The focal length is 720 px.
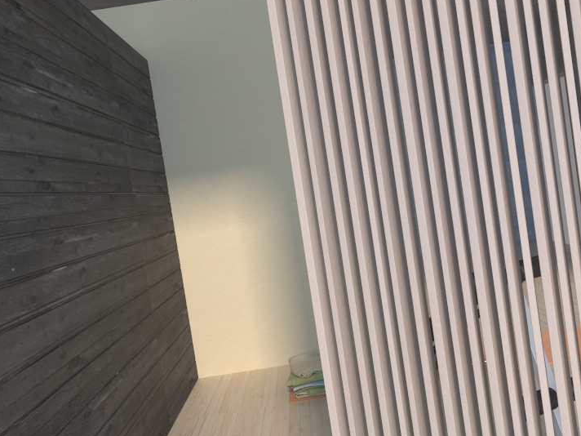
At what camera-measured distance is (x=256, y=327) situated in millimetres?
4865

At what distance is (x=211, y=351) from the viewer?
16.0 ft

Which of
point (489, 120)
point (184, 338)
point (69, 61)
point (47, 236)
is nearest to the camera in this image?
point (489, 120)

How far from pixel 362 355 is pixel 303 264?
355 cm

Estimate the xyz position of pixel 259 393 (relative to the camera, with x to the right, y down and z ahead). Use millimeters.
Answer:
(-180, 1036, 4251)

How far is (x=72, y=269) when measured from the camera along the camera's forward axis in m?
2.65

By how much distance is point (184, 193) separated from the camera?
4838 millimetres

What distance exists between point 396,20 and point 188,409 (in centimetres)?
331

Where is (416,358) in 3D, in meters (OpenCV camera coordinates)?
(0.23, 0.26, 1.33)

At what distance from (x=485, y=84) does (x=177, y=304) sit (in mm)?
3511

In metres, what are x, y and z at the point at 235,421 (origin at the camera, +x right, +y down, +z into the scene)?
(-0.29, 1.07, 3.79)

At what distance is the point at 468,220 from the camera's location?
4.24 feet

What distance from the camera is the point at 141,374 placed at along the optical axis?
134 inches

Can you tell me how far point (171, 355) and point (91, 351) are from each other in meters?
1.44

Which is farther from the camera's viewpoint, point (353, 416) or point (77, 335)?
point (77, 335)

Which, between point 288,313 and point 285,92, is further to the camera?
point 288,313

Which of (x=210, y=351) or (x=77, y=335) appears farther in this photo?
(x=210, y=351)

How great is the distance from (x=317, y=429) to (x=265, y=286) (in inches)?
60.5

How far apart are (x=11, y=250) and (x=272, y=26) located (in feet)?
4.05

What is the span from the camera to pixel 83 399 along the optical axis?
8.38 ft

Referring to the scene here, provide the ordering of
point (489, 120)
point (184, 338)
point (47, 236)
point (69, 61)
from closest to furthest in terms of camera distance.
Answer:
point (489, 120), point (47, 236), point (69, 61), point (184, 338)

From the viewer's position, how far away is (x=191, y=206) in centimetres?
484

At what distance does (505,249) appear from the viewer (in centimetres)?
129
